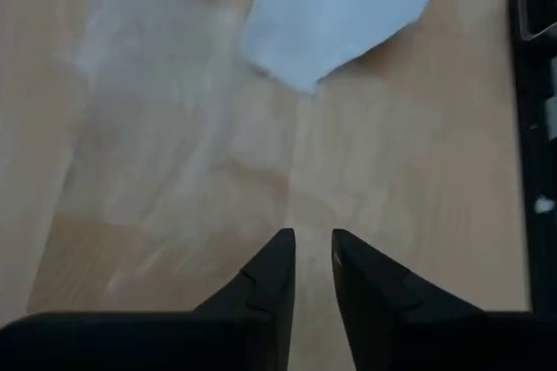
Prompt: In its own camera frame, must the tool tip rise or drop to point straight at the white paper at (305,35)?
Response: up

Prompt: The white paper, left or right of the fingertips, and how much? Report lengths in millimeters.
Response: left by 1 millimetre

